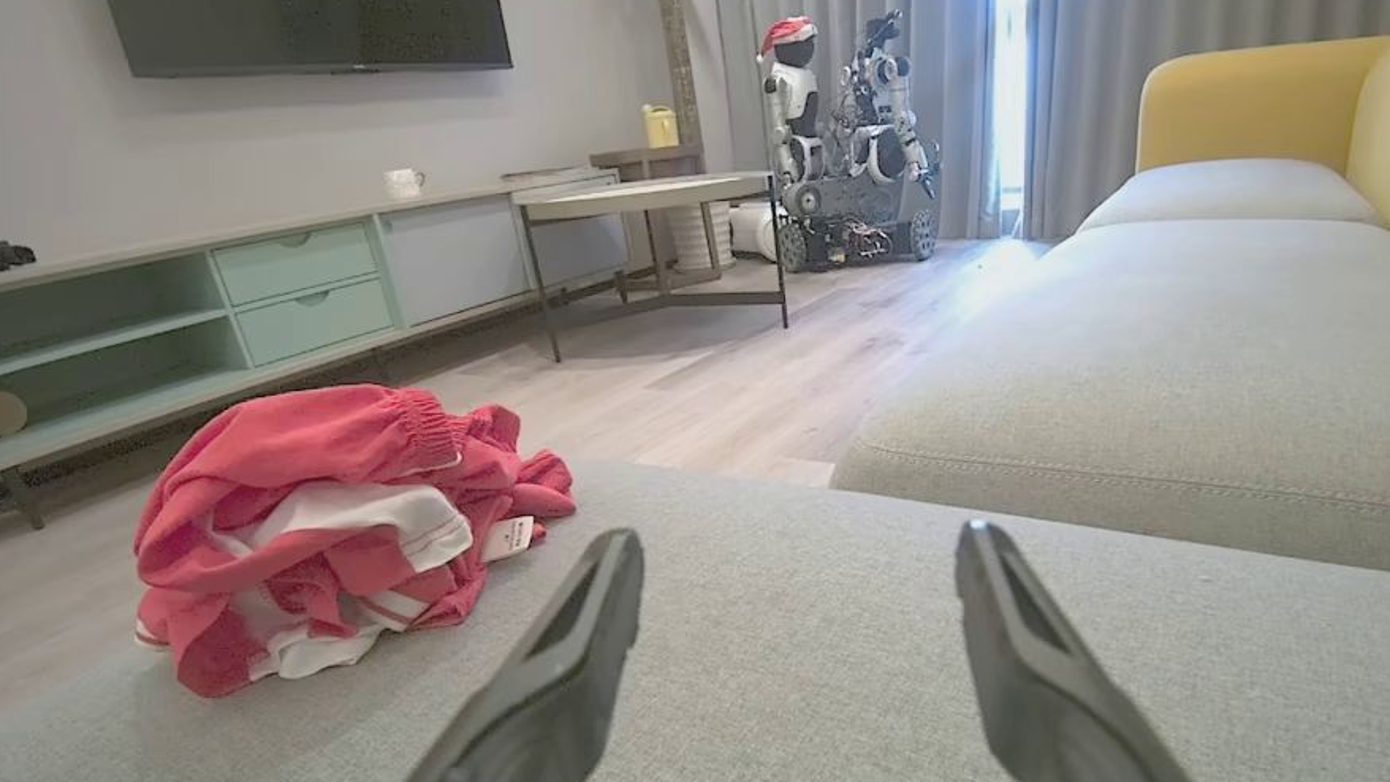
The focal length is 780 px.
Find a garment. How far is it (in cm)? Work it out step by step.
Pixel: (325, 502)
Endpoints: (311, 391), (375, 633)
Size in pixels = √((375 - 311)² + (633 - 391)²) = 250 px
Physical size ≈ 11.9 cm
Depth = focal length × physical size / size in pixels = 780 × 11.9 / 250 = 37.1 cm
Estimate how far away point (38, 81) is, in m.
1.64
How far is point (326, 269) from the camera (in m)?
2.06
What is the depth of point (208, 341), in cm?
194.6
